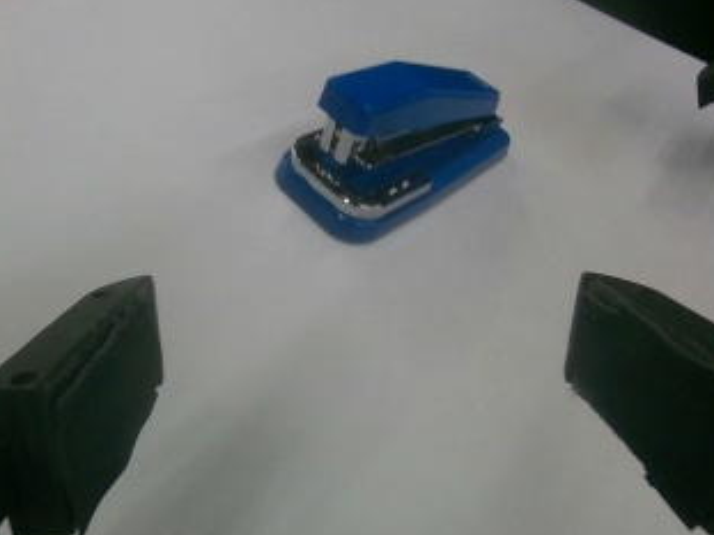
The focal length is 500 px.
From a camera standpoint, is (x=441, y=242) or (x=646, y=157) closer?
(x=441, y=242)

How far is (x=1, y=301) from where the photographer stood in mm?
149

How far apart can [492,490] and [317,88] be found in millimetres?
218

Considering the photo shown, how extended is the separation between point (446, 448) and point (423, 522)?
0.025m

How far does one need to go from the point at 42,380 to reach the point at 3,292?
0.119 m

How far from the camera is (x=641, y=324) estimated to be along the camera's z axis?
0.259 feet

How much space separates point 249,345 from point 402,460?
6.1 cm

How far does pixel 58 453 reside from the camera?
0.198ft

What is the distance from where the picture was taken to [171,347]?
156 mm

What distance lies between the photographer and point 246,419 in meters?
0.149

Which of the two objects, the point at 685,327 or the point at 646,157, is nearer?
the point at 685,327

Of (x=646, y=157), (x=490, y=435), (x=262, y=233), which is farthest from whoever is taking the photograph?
(x=646, y=157)

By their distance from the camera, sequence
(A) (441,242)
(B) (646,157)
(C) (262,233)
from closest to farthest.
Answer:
1. (C) (262,233)
2. (A) (441,242)
3. (B) (646,157)

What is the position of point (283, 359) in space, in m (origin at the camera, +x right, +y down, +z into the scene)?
(-0.025, 0.031, 0.166)

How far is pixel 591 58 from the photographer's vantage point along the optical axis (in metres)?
0.421

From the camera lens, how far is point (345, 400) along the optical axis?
0.163 m

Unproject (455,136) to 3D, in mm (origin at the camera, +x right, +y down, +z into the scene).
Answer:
(48, -64, 249)

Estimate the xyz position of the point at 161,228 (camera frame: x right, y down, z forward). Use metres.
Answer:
(-0.075, -0.015, 0.186)

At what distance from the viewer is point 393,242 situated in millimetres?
217

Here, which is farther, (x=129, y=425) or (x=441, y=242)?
(x=441, y=242)

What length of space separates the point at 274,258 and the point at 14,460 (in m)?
0.136

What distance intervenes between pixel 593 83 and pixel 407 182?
0.248 m

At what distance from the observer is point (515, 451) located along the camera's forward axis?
0.169m
